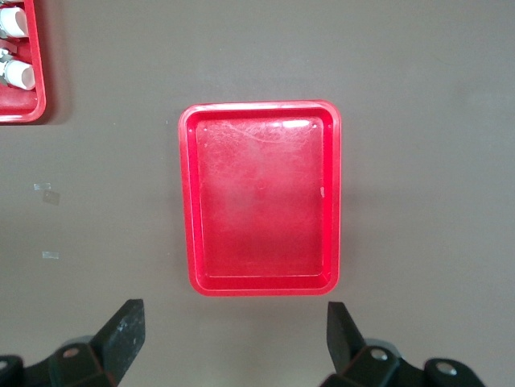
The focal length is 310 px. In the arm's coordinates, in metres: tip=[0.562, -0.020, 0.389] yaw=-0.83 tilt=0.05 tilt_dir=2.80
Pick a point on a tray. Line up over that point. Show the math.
Tray: pixel (260, 161)
Where the gripper would land: (261, 197)
Offset right in the image ≈ -0.001 m
Offset up in the image ≈ 0.062 m
Image right, in the arm's axes = (cos(yaw), sin(yaw)) = (cos(-0.83), sin(-0.83)) = (0.675, -0.738)
Image up, in the arm's axes = (-sin(yaw), cos(yaw)) = (0.738, 0.675)
Move = offset right × image right + offset up × image up = -0.001 × (0.675, -0.738) + 0.062 × (0.738, 0.675) = (0.045, 0.043) m
Target = tip + move = (0.562, -0.020) + (0.045, 0.043) = (0.607, 0.023) m
Distance to move = √(0.045² + 0.043²) = 0.062 m
Already lined up (within 0.02 m)? 0.062 ≥ 0.02, so no
